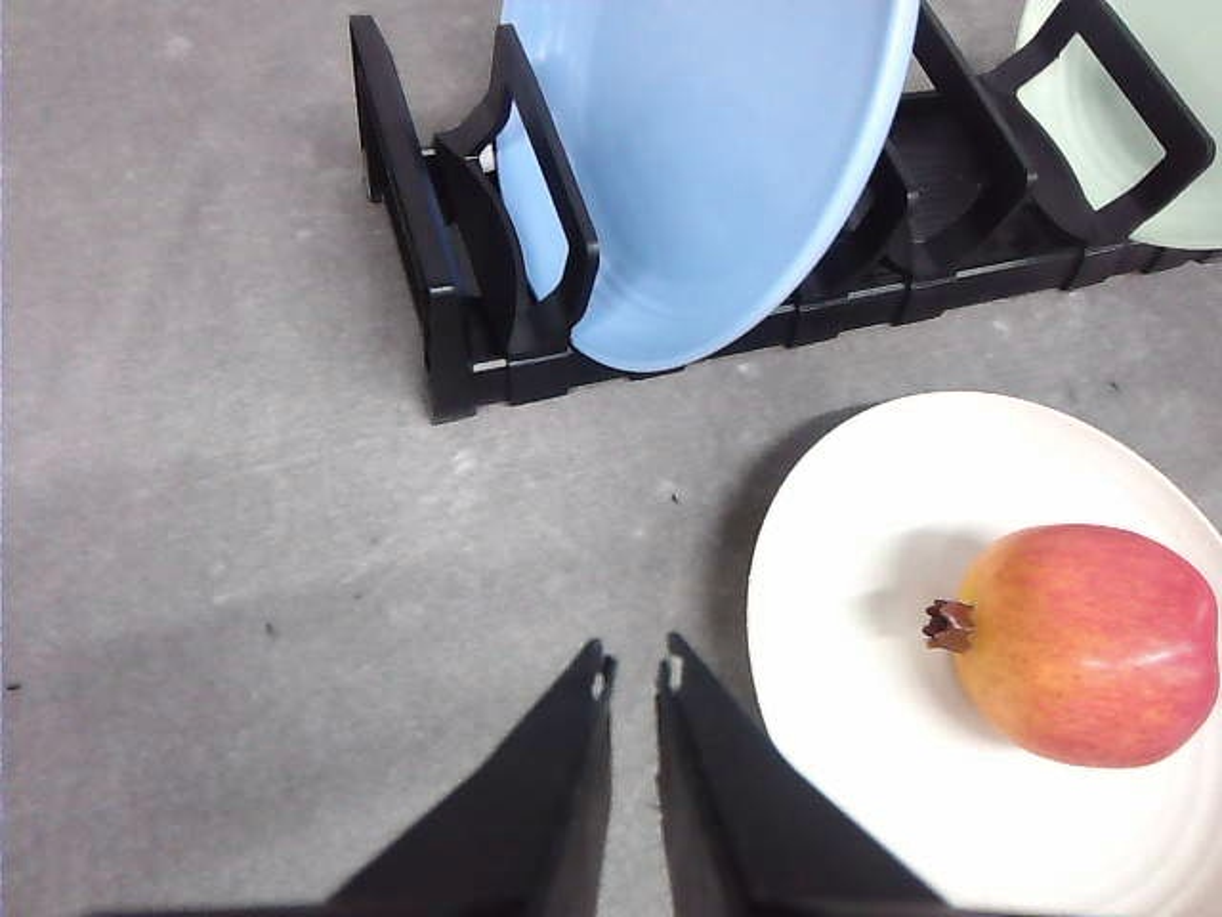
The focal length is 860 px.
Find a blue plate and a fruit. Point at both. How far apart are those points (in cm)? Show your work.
Blue plate: at (722, 125), depth: about 28.5 cm
Fruit: at (1079, 631), depth: about 26.1 cm
Difference across the image: about 19.2 cm
Depth difference = 28.5 - 26.1 = 2.4 cm
Total distance = sqrt(difference across the image^2 + depth difference^2) = sqrt(19.2^2 + 2.4^2) = 19.3 cm
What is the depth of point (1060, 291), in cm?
41.8
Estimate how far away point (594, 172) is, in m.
0.34
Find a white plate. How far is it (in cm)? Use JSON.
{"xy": [875, 526], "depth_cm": 33.4}
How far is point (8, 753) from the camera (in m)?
0.25
